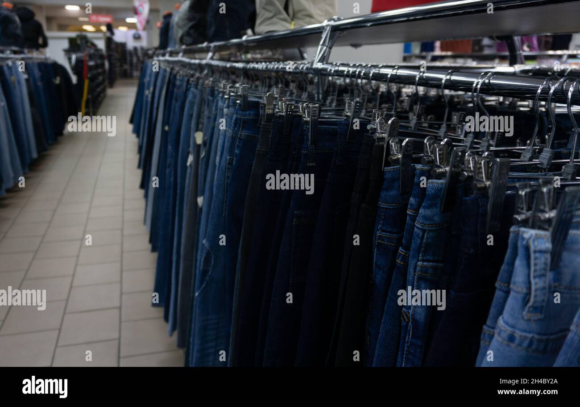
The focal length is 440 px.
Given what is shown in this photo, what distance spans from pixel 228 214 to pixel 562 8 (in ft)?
3.61

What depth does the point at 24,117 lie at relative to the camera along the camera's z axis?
569 centimetres

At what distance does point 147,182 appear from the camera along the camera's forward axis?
4.01m

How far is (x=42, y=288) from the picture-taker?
3256 millimetres

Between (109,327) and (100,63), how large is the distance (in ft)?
40.8

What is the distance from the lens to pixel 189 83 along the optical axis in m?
2.46

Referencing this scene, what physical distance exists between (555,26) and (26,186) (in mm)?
5885

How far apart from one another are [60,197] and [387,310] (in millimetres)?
5264

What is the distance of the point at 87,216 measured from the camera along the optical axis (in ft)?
15.4

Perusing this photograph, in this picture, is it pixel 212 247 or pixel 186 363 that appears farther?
pixel 186 363

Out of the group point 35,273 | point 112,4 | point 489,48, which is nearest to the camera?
point 35,273

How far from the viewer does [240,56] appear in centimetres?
465

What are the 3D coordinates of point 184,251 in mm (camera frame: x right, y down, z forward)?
(-488, 224, 2035)

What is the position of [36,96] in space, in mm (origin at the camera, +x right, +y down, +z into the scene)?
(-3778, -1604, 6531)

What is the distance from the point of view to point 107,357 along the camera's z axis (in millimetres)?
2547

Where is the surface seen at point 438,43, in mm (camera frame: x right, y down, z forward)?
(2665, -2877, 7840)

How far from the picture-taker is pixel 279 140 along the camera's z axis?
3.92ft

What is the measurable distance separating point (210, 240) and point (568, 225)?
1.17 metres

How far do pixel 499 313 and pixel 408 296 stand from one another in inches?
6.9

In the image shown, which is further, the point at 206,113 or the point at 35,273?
the point at 35,273

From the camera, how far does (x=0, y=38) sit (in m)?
7.47

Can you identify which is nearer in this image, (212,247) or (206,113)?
(212,247)
